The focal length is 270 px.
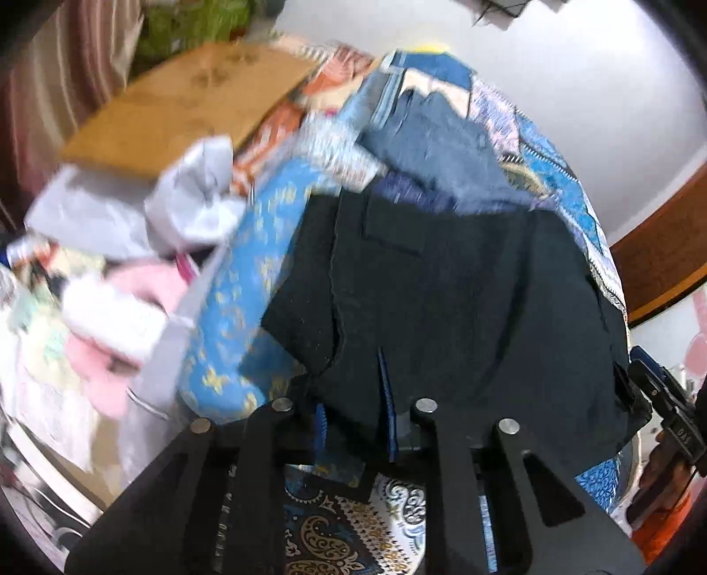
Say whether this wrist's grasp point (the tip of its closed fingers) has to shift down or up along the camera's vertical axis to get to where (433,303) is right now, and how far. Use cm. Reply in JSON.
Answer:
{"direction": "up", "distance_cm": 2.4}

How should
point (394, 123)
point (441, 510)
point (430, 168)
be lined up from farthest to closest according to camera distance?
point (394, 123) > point (430, 168) > point (441, 510)

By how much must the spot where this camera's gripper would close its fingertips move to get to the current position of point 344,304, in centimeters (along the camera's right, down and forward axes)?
(-0.5, -2.5, 1.0)

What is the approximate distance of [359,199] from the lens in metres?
0.196

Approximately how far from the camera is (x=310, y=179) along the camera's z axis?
20.9 centimetres

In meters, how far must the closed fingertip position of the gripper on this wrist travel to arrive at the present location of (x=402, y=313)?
0.041

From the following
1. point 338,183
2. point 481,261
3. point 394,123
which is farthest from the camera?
point 394,123

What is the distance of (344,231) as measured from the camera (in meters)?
0.176

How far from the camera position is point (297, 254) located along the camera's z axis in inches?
6.50

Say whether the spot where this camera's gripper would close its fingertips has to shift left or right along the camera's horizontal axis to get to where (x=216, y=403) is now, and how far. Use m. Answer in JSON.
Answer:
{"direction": "left", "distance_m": 0.073}

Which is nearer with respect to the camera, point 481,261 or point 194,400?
point 194,400

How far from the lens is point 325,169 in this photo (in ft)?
0.717

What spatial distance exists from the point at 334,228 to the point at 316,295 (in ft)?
0.188

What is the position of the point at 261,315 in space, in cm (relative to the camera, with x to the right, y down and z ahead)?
(-5.4, 1.7, 14.9)

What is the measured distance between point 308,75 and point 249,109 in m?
0.235

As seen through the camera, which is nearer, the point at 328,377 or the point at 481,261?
the point at 328,377

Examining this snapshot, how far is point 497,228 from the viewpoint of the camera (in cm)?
20.5

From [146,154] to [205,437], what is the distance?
1.174ft

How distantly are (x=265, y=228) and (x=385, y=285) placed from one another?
0.299 feet

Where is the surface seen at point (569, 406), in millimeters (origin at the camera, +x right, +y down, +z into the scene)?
(133, 75, 116)

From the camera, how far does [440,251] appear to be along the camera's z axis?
0.622ft

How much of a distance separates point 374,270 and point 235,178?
26.3 centimetres

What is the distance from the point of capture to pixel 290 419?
0.072m

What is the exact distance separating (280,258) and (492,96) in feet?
2.401

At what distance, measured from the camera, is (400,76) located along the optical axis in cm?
47.0

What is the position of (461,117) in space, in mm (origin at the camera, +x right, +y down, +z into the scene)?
(210, -330, 431)

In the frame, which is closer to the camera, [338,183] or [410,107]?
[338,183]
